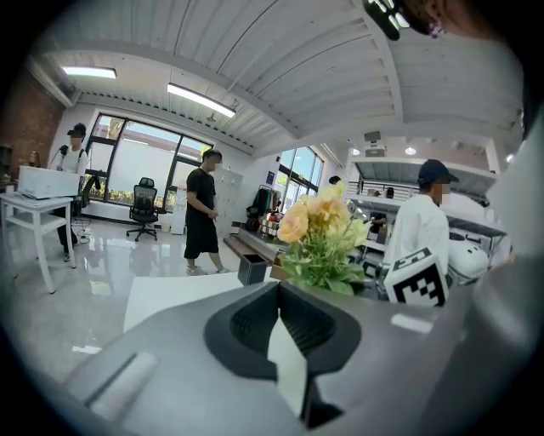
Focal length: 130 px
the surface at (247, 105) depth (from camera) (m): 1.63
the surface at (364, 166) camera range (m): 1.25
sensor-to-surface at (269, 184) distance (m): 4.28
